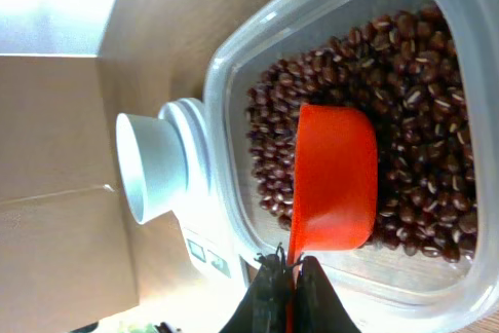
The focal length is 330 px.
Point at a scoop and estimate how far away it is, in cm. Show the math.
Position in the image: (335, 195)
Edge pixels: (330, 249), (340, 107)
Apparent size = √((340 − 330)² + (249 − 107)²) = 142 px
Physical size ≈ 5.1 cm
Depth = focal length × physical size / apparent size = 330 × 5.1 / 142 = 11.9 cm
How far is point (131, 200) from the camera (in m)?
0.393
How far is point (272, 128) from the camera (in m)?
0.182
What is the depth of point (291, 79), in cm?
16.6
